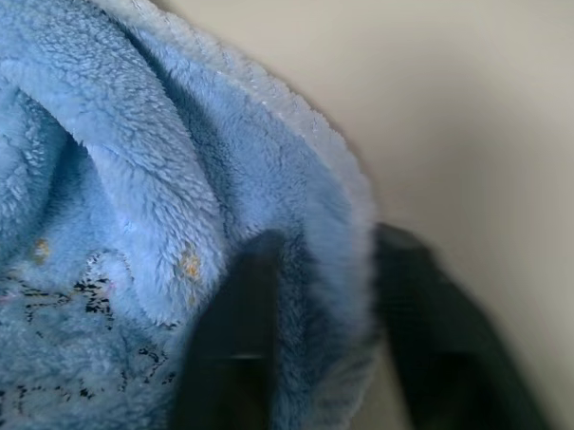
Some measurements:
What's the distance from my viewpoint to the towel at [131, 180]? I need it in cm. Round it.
8 centimeters

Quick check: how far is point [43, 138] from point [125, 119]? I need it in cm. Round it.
2 centimeters

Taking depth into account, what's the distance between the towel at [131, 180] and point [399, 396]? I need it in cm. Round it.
7 centimeters

